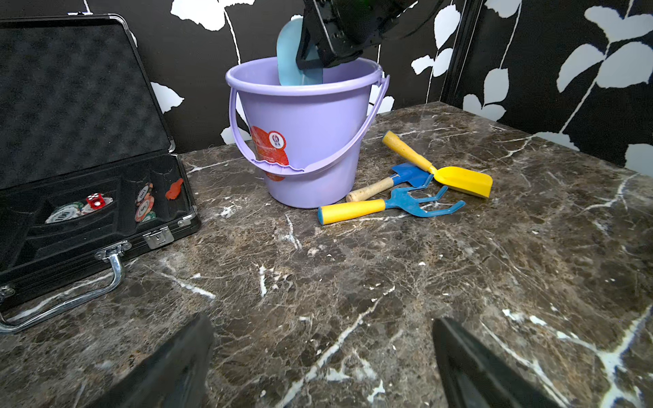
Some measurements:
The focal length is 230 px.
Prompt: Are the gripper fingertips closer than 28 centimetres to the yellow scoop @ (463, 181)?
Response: no

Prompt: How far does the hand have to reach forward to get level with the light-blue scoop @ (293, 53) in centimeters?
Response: 28.1 centimetres

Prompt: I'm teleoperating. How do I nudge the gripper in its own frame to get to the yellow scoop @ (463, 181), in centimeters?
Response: right by 24.4 centimetres, down by 6.5 centimetres, forward by 29.9 centimetres

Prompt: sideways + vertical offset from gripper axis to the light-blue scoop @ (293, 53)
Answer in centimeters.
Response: left by 3.5 centimetres, up by 11.0 centimetres

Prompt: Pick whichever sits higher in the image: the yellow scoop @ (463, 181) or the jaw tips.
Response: the yellow scoop @ (463, 181)

